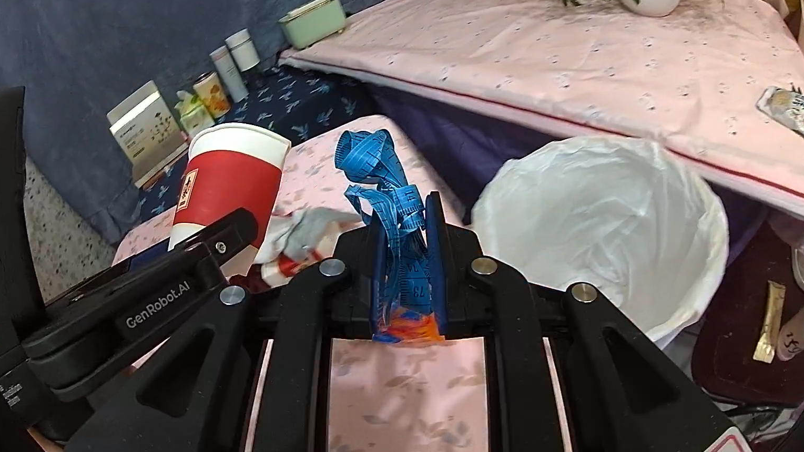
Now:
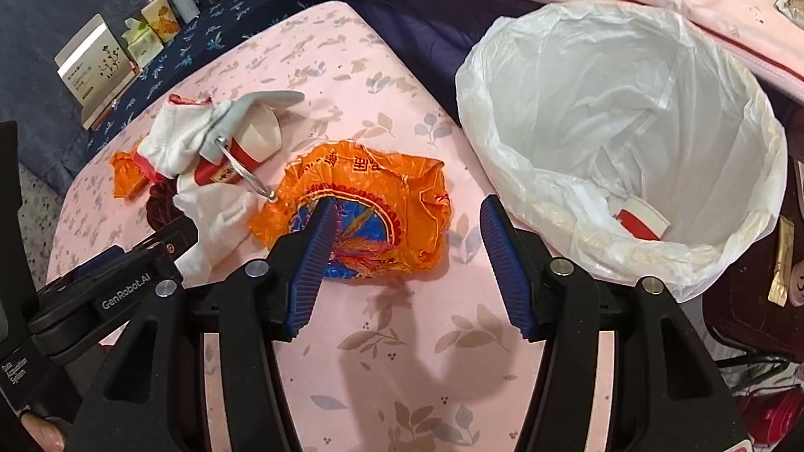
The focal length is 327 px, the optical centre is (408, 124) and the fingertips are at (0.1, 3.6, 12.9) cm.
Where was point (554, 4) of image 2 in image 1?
[554, 142]
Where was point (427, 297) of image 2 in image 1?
[445, 356]
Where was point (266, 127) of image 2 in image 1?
[334, 236]
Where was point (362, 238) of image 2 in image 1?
[405, 318]
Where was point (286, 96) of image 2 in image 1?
[351, 217]
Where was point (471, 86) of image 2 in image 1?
[484, 218]
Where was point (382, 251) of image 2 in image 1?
[418, 327]
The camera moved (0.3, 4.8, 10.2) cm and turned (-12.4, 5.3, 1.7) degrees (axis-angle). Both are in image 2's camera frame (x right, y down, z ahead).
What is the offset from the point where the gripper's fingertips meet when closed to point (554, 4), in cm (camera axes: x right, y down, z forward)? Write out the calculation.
In image 1: (554, 142)
Lens distortion: too large to triangulate
Depth by eye: about 26.1 cm
Right of the camera: about 13.2 cm
Down from the camera: about -10.9 cm
From the fingertips = (right, down, depth) - fingertips = (13.2, -10.9, 26.1) - (0.1, 3.6, 12.9) = (13.1, -14.5, 13.2) cm
Between the fingers? no
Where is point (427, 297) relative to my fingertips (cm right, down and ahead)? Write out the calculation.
In image 1: (445, 356)
Lens distortion: too large to triangulate
Depth by eye: about 15.2 cm
Right of the camera: about 1.0 cm
Down from the camera: about 9.0 cm
From the fingertips = (right, down, depth) - fingertips = (1.0, 9.0, 15.2) - (0.1, 3.6, 12.9) = (0.9, 5.4, 2.3) cm
Between the fingers? no
